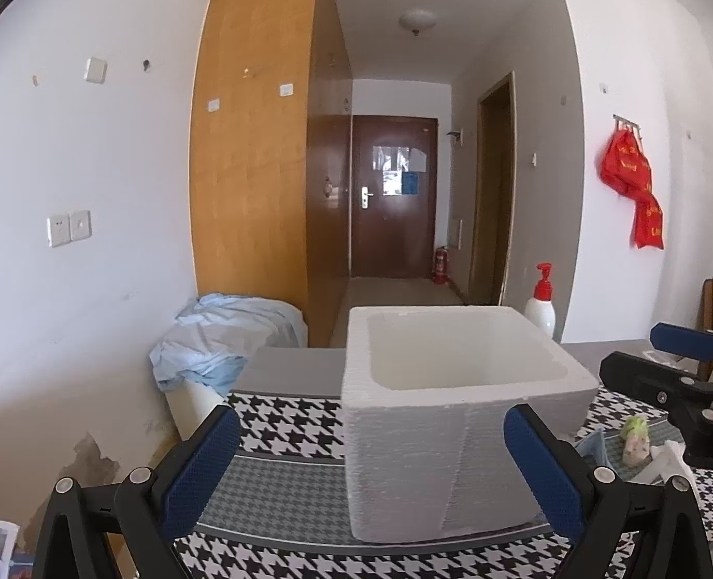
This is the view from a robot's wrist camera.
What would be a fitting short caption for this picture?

Robot gripper facing a tabletop indoors

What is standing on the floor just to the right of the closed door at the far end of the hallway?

It is a red fire extinguisher.

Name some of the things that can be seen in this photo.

Foam box, patterned tablecloth, pump bottle, door, wall sockets

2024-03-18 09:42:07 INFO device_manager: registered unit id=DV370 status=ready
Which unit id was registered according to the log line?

The registered unit id was DV370.

Of the spot at (360, 273) and the houndstooth tablecloth seen at (286, 428), is the latter farther from the camera? (Y/N)

N

